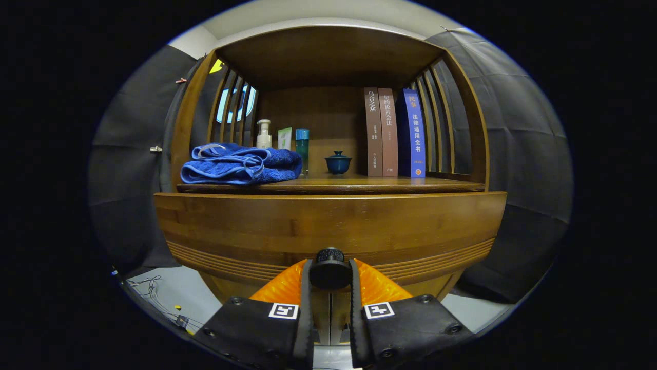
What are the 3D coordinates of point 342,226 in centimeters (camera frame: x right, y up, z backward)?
(0.9, -3.9, -16.2)

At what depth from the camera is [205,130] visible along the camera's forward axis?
29.30 inches

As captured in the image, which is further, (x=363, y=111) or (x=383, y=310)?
(x=363, y=111)

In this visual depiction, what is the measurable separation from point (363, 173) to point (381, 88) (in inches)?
11.34

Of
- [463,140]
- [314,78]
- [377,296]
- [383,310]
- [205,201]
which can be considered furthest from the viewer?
[463,140]

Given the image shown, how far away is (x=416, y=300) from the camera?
0.209ft

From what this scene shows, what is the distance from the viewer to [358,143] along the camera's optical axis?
1.743 feet

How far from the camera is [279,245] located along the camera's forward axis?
0.538 feet

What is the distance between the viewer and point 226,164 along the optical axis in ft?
0.658

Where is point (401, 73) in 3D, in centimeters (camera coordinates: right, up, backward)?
(21.7, 42.5, -36.4)

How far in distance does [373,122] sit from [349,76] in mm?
250

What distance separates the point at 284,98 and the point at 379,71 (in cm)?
34.2

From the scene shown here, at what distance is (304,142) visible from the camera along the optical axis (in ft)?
1.412

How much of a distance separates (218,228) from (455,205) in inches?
10.96

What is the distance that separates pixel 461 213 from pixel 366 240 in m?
0.126

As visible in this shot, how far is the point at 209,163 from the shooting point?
0.201 meters

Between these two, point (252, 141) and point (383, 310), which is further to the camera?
point (252, 141)

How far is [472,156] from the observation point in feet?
0.743

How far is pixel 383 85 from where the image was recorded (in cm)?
46.5

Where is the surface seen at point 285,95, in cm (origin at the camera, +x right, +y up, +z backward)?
(-16.9, 39.7, -49.7)

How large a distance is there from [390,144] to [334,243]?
0.316 metres

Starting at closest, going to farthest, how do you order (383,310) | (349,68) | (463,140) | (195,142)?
(383,310) < (349,68) < (463,140) < (195,142)

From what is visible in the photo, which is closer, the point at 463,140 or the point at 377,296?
the point at 377,296
